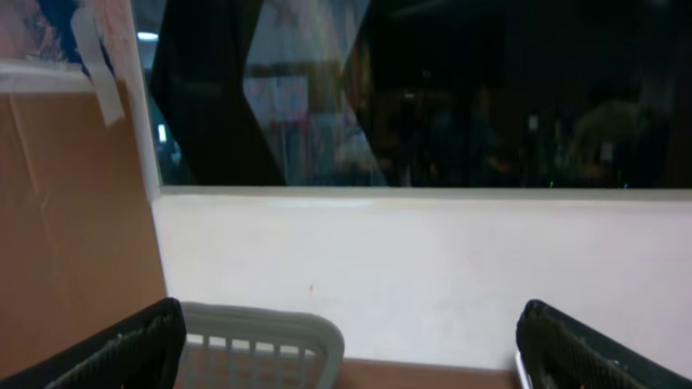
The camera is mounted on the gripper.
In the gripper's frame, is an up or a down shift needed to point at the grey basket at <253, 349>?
down
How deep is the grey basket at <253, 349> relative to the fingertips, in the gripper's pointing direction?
~26 cm
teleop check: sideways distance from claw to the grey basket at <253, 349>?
13 cm left
